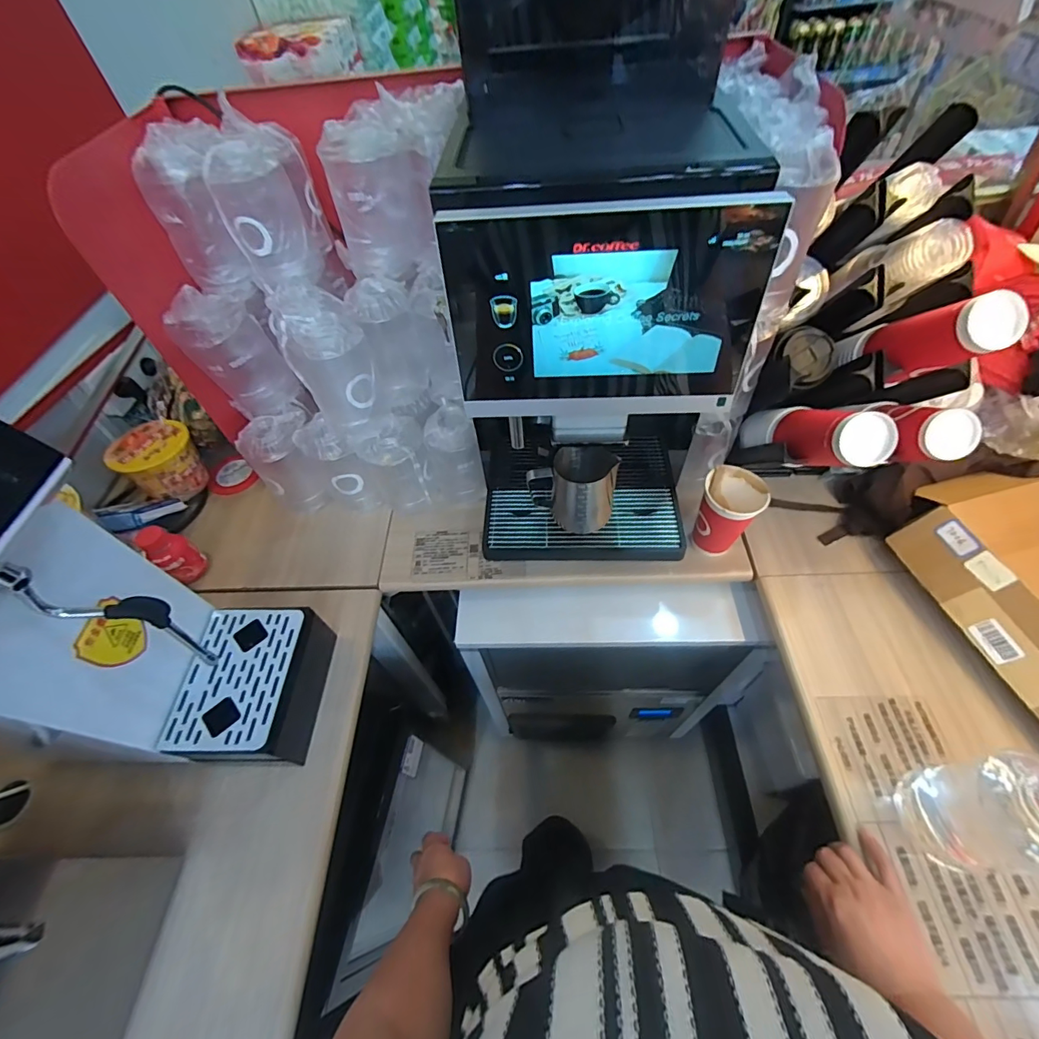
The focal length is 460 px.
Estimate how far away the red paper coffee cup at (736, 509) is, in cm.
69.8
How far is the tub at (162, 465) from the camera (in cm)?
86.4
